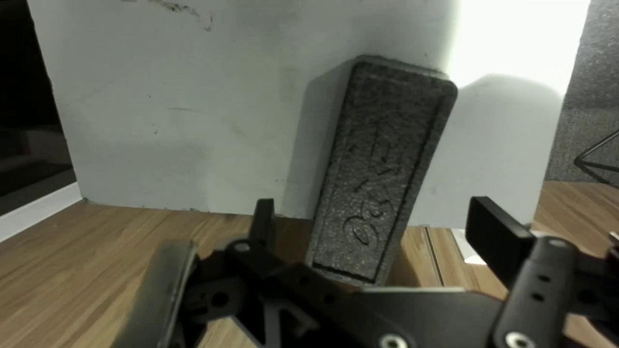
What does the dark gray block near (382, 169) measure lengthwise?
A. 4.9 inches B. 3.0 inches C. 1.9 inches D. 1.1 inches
A.
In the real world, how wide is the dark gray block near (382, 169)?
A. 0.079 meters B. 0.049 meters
B.
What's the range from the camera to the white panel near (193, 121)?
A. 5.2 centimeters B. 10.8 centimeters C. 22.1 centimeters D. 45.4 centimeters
C.
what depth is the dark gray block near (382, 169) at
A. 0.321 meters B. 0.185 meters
B.
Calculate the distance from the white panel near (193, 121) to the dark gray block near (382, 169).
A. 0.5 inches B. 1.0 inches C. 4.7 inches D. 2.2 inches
C.
